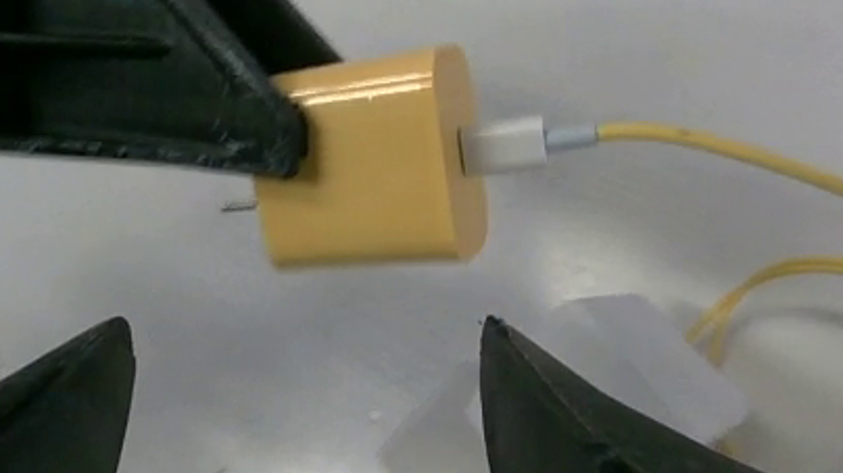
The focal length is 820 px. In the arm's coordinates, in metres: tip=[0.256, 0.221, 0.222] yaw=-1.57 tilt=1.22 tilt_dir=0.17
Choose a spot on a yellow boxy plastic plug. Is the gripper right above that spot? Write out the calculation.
Yellow boxy plastic plug: pixel (382, 190)
Going straight down, the gripper lands at: (542, 429)
Offset right in the picture: about 0.015 m, after correcting for the viewing angle (in raw pixels, the point is left of the landing spot)
Offset up in the picture: about 0.028 m
Picture right, in the arm's axes = (cos(yaw), sin(yaw)) = (cos(-1.57), sin(-1.57)) = (0.001, -1.000)
Picture up, in the arm's axes = (-sin(yaw), cos(yaw)) = (1.000, 0.001)
Move = offset right * picture right + offset up * picture up = 0.015 * (0.001, -1.000) + 0.028 * (1.000, 0.001) = (0.028, -0.015) m
Goal = tip + move = (0.256, 0.221) + (0.028, -0.015) = (0.284, 0.206) m
Length of the move = sqrt(0.028^2 + (-0.015)^2) = 0.032 m
Lined up (within 0.02 m)? 0.032 >= 0.02, so no
